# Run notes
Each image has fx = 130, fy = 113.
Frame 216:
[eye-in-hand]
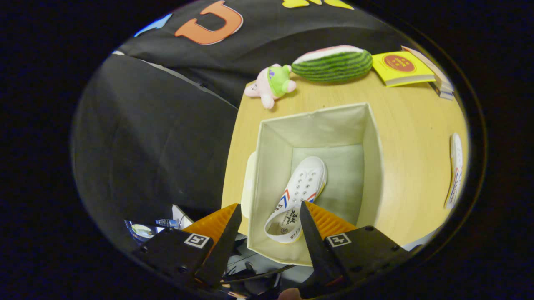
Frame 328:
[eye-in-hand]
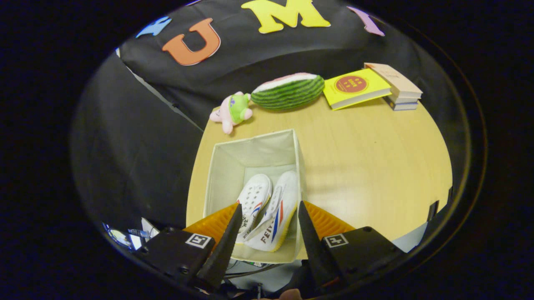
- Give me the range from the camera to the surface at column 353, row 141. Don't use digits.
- Fourteen inches.
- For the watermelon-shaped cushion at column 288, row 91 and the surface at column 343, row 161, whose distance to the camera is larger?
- The watermelon-shaped cushion at column 288, row 91.
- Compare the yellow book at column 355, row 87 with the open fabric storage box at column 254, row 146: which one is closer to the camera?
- The open fabric storage box.
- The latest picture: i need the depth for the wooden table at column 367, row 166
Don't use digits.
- Twelve inches.
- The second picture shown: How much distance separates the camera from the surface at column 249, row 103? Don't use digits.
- Twenty-six inches.
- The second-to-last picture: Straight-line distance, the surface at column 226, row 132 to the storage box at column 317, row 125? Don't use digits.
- Thirty-four inches.
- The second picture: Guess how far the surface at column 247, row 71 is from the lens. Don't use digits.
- Twenty-two inches.
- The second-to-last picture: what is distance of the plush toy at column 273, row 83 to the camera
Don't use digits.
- Seventeen inches.
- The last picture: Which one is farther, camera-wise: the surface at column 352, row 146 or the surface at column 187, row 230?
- The surface at column 352, row 146.
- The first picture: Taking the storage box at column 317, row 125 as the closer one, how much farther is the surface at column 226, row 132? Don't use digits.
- Twenty-nine inches.
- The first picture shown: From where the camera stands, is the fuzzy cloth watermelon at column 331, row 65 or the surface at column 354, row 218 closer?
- The surface at column 354, row 218.
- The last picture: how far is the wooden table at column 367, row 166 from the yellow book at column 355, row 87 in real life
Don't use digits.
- Thirteen inches.
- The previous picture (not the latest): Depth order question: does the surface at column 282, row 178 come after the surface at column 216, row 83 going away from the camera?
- No.
